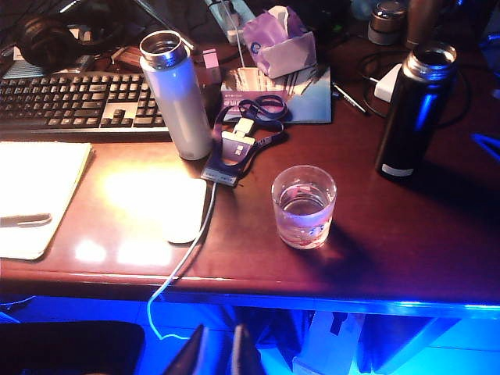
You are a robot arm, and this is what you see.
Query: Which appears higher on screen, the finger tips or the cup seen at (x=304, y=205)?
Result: The cup seen at (x=304, y=205)
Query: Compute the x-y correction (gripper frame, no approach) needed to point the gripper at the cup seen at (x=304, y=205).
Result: Right by 2.7 in, down by 6.6 in
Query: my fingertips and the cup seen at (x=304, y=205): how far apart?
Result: Around 15.0 in
